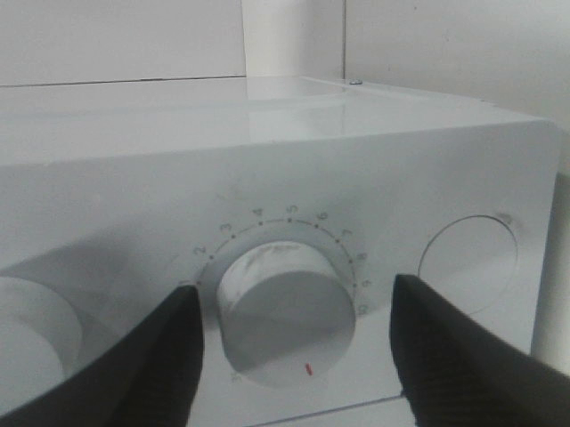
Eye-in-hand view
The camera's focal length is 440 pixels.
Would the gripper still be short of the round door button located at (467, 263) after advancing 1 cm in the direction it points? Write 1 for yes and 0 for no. 1
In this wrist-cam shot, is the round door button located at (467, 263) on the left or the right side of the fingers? right
